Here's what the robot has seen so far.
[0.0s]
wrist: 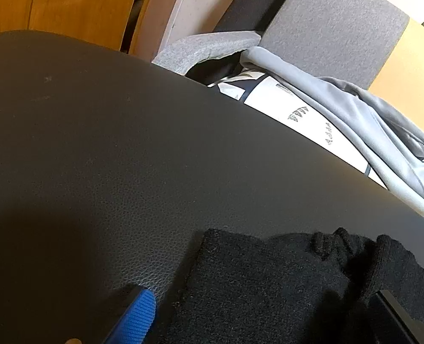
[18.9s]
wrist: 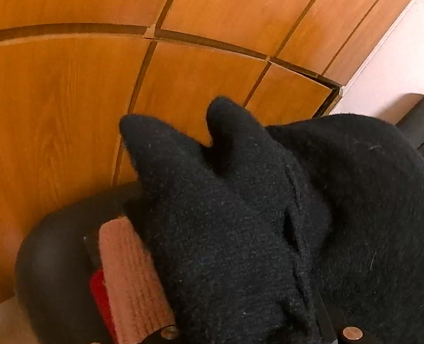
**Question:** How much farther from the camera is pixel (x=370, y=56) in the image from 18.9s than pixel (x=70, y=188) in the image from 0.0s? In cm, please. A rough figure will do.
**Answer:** 88 cm

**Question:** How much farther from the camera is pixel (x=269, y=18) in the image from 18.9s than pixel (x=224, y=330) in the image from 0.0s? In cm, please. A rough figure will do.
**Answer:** 42 cm

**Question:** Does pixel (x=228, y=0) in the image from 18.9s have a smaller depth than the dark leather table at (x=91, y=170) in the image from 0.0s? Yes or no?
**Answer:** no

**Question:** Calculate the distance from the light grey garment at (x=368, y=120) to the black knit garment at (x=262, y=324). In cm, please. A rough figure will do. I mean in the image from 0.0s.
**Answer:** 62 cm

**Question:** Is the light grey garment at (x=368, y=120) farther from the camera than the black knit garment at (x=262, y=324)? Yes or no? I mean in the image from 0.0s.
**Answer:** yes

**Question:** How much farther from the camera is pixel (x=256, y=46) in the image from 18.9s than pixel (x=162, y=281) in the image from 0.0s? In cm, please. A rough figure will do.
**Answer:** 45 cm

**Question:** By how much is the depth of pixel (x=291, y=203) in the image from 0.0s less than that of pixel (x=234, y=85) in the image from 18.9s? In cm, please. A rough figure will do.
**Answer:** 45 cm

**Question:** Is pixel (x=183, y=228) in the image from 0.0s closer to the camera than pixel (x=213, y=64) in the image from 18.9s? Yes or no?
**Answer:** yes

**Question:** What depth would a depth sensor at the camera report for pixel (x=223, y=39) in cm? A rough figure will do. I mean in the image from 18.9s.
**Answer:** 50 cm

